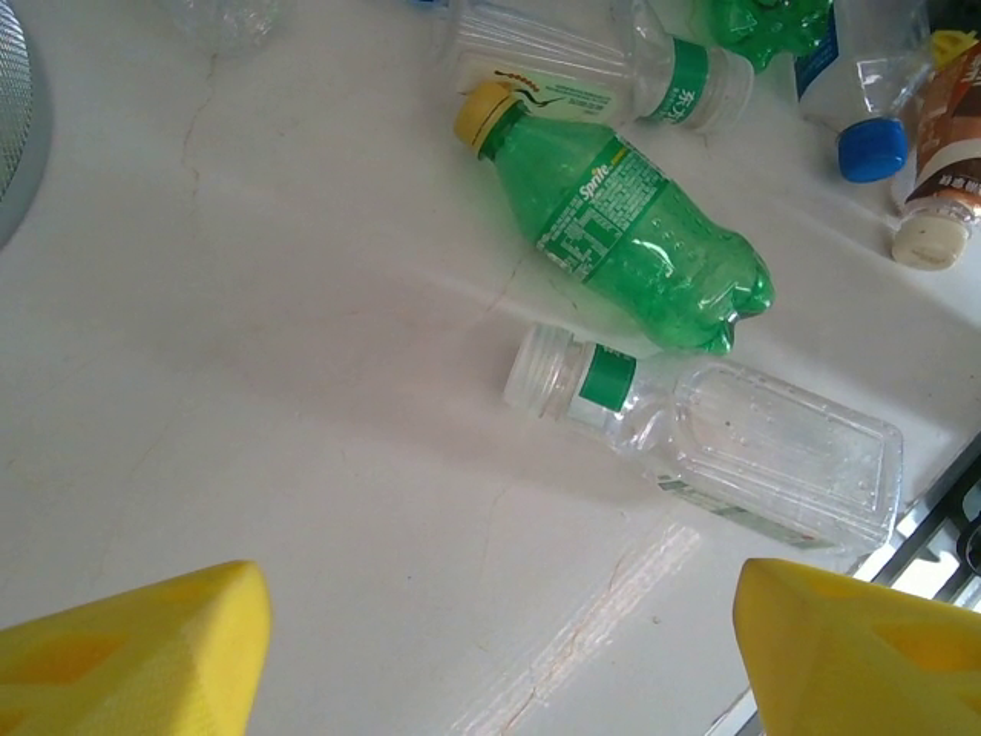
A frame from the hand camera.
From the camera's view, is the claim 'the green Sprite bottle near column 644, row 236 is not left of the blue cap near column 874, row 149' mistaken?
yes

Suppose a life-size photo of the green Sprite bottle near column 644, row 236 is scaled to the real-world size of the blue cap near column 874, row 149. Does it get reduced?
yes

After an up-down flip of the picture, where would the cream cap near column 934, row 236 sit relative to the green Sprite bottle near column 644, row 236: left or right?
right

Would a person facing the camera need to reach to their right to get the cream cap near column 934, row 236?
no

